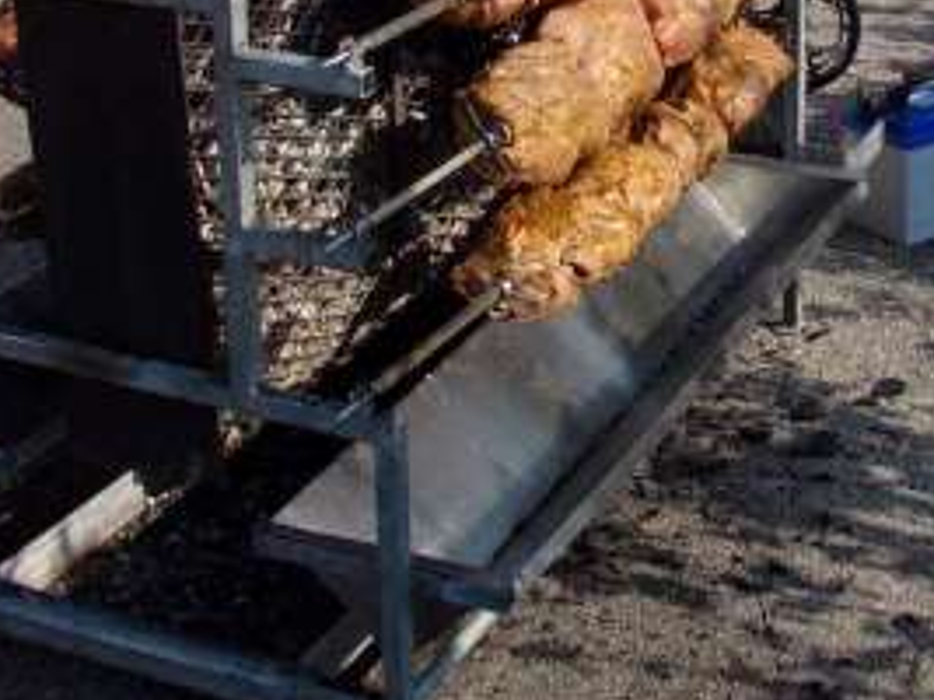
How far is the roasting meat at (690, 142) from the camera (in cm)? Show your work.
Edges: (656, 104), (717, 165)
Real span ≈ 18.9 cm
Span in the image = √((717 - 656)² + (165 - 104)²) = 86 px
Focal length ≈ 2290 px
Depth = focal length · real span / span in the image = 2290 · 18.9 / 86 = 503.3 cm
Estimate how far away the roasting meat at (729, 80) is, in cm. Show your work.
Edges: (773, 34), (707, 113)
Real span ≈ 23.9 cm
Span in the image = √((773 - 707)² + (113 - 34)²) = 103 px
Depth = focal length · real span / span in the image = 2290 · 23.9 / 103 = 531.4 cm
